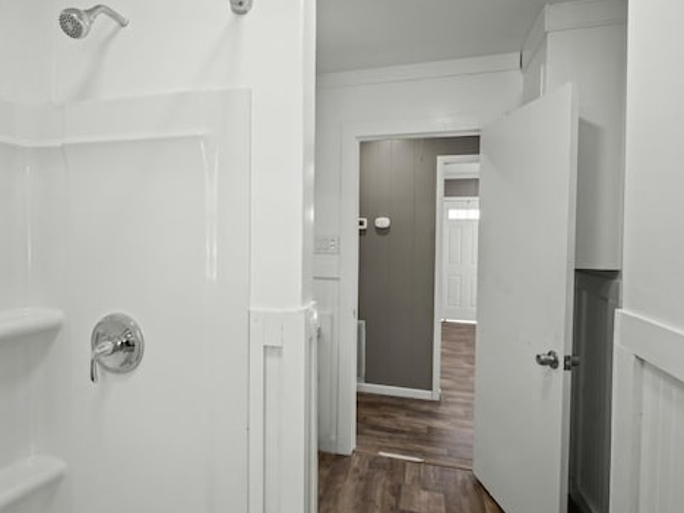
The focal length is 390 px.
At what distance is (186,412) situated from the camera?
3.32 ft

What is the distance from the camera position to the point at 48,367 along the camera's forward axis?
1076 mm

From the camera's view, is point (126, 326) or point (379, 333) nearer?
point (126, 326)

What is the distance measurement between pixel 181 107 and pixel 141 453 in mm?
954

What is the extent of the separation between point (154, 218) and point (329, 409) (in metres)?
1.99

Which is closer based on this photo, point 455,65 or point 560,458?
point 560,458

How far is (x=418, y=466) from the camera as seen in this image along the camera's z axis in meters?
2.48

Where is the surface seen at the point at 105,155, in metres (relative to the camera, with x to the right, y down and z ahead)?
(-0.67, -0.29, 1.02)

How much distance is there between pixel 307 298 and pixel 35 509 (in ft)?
3.27

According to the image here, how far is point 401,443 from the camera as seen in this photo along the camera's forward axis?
2.76m

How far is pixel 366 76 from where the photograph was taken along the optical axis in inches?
99.0

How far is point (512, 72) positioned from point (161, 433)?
2528 mm

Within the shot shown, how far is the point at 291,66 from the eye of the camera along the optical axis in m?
0.95

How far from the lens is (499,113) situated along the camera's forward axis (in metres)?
2.38

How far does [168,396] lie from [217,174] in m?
0.61

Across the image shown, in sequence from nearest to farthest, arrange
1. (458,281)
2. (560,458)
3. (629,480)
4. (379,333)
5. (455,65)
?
(629,480) < (560,458) < (455,65) < (379,333) < (458,281)

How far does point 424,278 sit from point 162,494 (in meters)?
2.79

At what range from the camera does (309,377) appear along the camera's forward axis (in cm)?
104

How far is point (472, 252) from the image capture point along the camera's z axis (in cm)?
665

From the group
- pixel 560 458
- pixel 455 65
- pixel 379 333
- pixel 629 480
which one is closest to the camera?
pixel 629 480

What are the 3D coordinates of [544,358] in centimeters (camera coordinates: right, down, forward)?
(83, 42, 175)

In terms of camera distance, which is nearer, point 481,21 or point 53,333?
point 53,333

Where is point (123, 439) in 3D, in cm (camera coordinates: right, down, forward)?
(-62, 51, 105)
